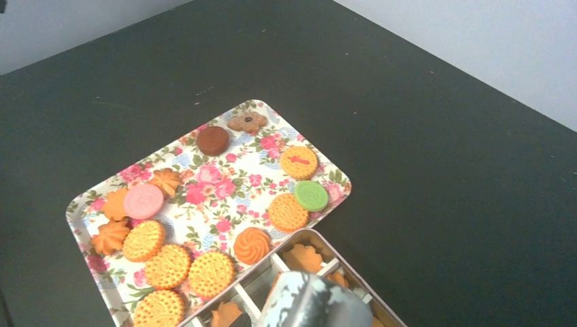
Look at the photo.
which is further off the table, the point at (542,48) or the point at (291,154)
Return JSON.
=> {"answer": "point at (542,48)"}
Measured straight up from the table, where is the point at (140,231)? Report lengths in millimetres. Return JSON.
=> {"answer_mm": 17}
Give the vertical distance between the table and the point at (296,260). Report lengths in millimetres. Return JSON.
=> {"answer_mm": 19}
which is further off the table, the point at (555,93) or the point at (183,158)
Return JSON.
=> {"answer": "point at (555,93)"}
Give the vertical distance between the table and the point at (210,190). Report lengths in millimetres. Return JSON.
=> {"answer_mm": 0}
